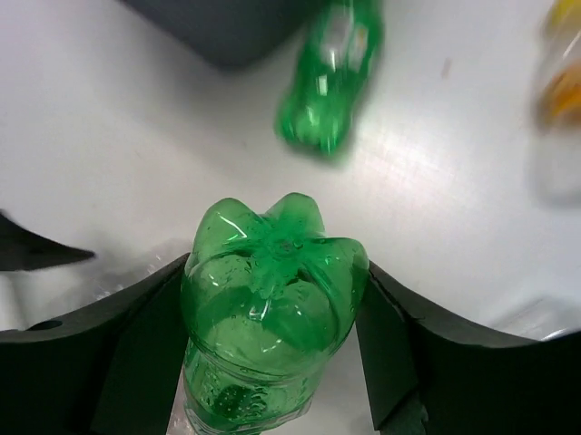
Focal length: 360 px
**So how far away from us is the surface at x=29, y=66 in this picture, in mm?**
about 417 mm

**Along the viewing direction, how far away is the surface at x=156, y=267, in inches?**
about 14.6 in

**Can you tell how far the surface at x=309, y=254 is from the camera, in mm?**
about 115 mm

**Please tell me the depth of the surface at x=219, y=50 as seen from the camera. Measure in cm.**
about 29.3 cm

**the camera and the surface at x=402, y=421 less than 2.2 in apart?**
nope

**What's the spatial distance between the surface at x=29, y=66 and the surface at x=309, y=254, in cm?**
about 47.9 cm

